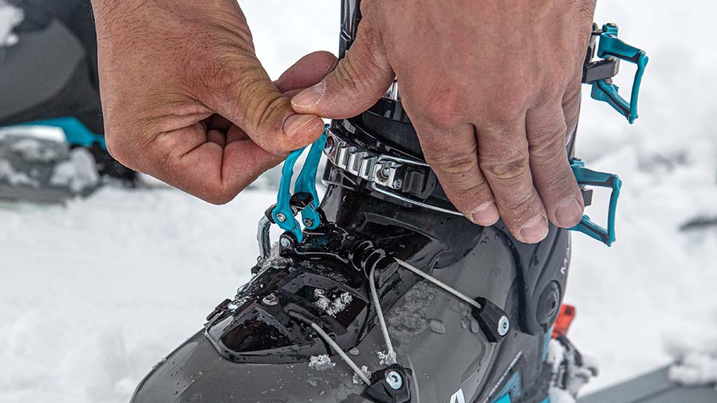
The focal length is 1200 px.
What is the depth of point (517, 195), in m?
0.575
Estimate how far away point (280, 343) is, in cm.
58.8
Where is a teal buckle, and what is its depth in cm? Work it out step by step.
Pixel: (300, 192)
Endpoints: (289, 232), (325, 126)
Apparent span = √((325 - 289)² + (232 - 126)²) = 112 px
Physical span ≈ 6.0 cm
Depth = focal length · physical span / apparent span = 1200 · 6.0 / 112 = 64.3 cm
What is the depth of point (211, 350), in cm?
58.7
